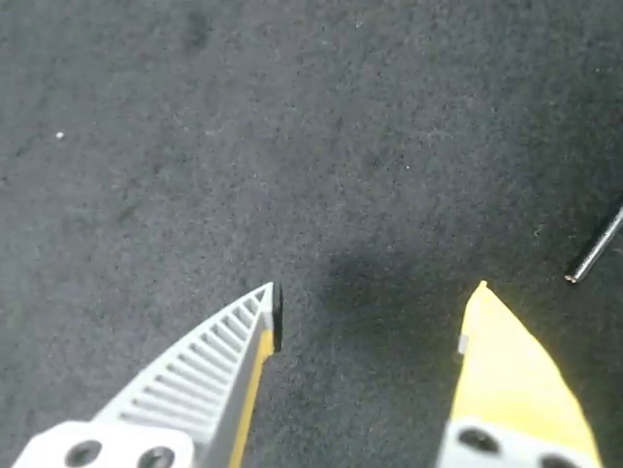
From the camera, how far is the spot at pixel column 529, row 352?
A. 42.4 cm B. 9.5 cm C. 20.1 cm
B

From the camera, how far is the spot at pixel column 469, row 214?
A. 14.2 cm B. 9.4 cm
A

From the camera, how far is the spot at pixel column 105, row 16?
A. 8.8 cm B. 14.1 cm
B

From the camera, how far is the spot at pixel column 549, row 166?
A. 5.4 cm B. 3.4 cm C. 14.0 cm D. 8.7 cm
C

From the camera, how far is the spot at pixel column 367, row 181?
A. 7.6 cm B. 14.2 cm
B

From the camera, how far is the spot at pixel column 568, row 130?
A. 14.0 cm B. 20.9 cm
A

